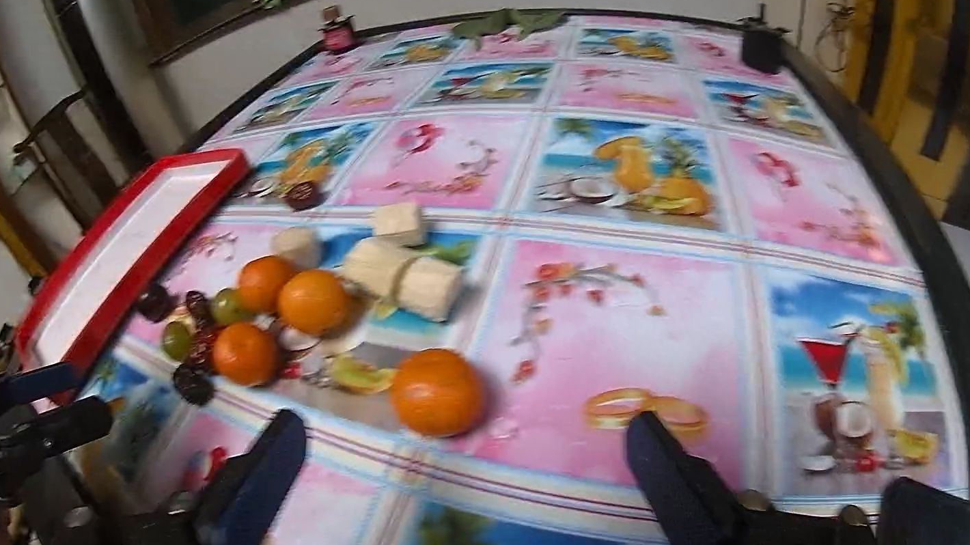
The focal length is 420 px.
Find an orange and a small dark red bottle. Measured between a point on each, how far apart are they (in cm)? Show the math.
Orange: pixel (437, 392), depth ≈ 15.2 cm
Small dark red bottle: pixel (338, 34), depth ≈ 59.6 cm
Offset in the image plane ≈ 52.8 cm
Depth offset = 59.6 − 15.2 = 44.4 cm
Distance = √(offset in the image plane² + depth offset²) = √(52.8² + 44.4²) = 69.0 cm
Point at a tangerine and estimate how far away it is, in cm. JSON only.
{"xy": [243, 355], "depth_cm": 18.7}
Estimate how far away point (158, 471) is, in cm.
17.2
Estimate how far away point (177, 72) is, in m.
1.489
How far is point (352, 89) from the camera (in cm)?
47.1
